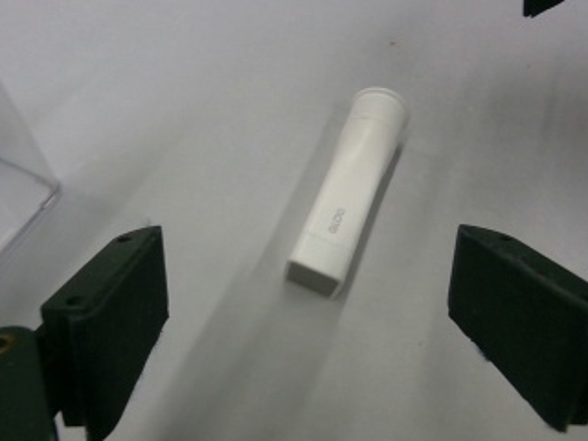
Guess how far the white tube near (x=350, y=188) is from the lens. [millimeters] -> About 146 millimeters from the camera.
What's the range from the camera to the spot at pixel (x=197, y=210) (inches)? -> It's 6.2 inches away.
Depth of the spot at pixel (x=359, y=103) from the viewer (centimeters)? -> I'd say 17.0 centimeters.
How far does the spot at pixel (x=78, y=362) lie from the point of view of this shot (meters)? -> Looks like 0.060 meters.
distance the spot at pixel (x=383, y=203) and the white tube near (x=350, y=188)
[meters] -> ~0.032 meters
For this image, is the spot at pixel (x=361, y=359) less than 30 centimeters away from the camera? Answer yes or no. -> Yes
